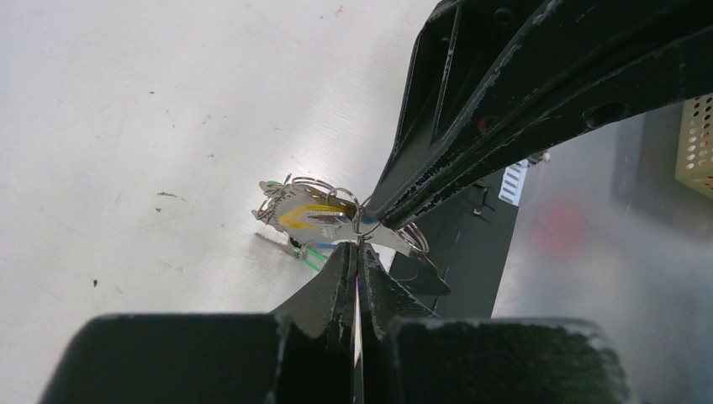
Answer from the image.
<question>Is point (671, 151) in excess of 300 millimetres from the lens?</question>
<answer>Yep.</answer>
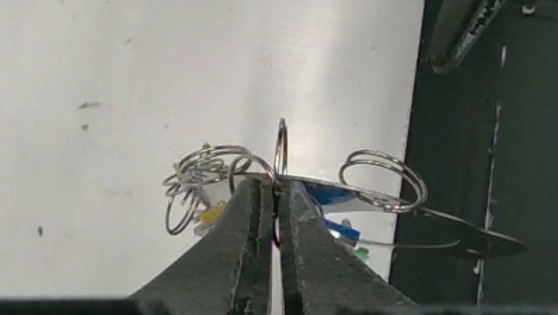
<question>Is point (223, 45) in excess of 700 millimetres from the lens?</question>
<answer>Nope.</answer>
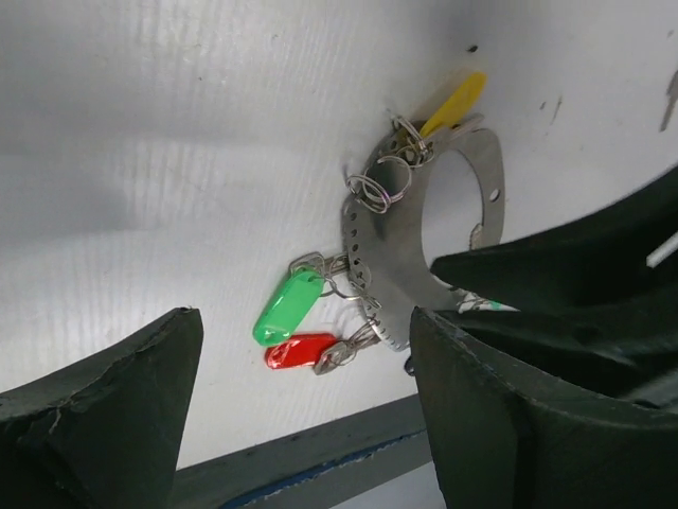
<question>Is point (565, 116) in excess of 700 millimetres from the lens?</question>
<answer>Nope.</answer>
